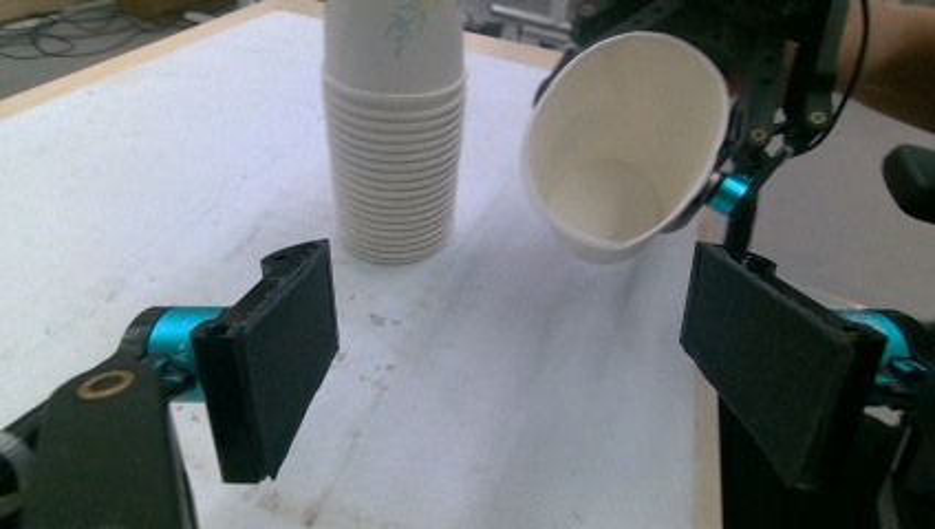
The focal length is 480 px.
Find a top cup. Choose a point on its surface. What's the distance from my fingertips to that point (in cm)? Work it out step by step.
Where the fingertips would meet: at (508, 295), depth ~ 11.4 cm
Top cup: at (393, 38), depth ~ 19.9 cm
Forward = object depth - fingertip depth = 19.9 - 11.4 = 8.5 cm
Right of the fingertips ~ -4.0 cm
Down from the fingertips ~ -10.1 cm
Total distance = sqrt(forward**2 + right**2 + down**2) = sqrt(8.5**2 + (-4.0)**2 + (-10.1)**2) = 13.8 cm
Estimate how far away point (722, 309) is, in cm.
9.2
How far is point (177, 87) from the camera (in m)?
0.416
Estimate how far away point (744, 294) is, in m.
0.086
